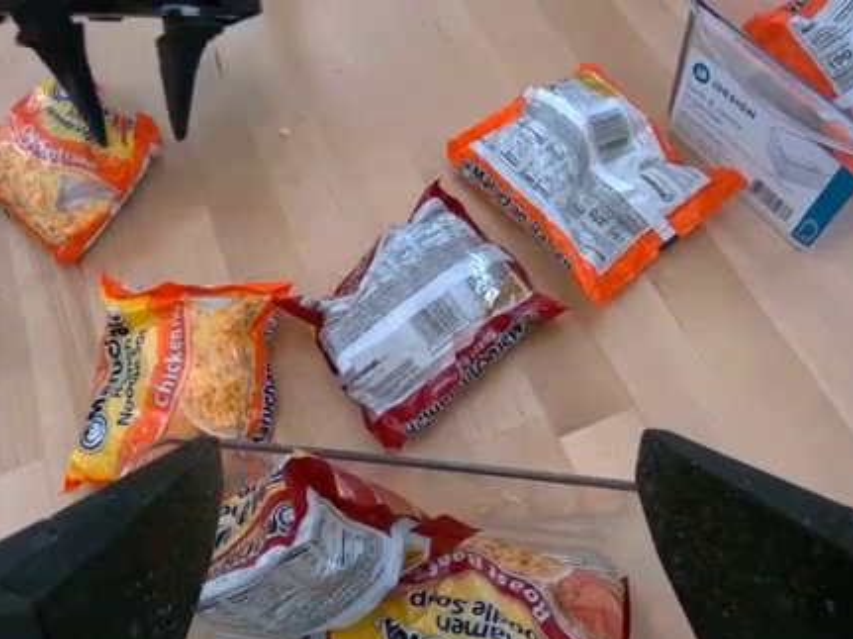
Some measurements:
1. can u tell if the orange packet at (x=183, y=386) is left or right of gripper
That's left.
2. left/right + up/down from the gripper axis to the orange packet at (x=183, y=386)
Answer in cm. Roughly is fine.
Go 12 centimetres left and 8 centimetres down.
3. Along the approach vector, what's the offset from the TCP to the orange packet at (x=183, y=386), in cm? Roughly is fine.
23 centimetres or so.
